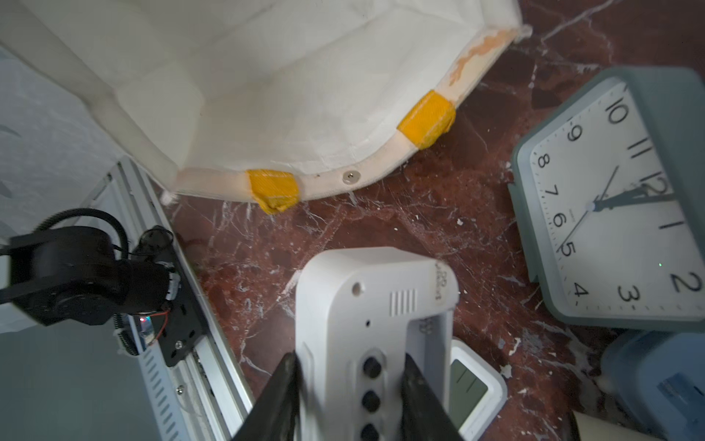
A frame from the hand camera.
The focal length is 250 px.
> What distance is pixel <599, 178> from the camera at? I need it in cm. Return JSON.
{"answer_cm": 16.8}
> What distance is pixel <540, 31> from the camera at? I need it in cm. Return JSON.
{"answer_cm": 27.6}
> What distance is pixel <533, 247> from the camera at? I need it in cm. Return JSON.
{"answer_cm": 20.9}
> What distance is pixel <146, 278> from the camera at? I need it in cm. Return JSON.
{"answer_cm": 31.0}
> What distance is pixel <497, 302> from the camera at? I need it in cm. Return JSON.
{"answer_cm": 22.6}
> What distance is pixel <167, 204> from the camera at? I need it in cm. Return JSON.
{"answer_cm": 41.5}
